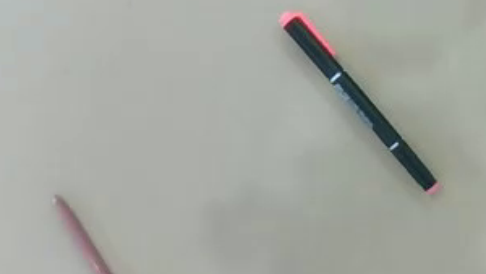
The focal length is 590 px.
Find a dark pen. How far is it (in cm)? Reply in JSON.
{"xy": [362, 102], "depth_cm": 33.7}
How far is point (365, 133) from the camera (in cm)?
34.8
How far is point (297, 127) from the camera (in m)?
0.352
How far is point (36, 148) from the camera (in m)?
0.373
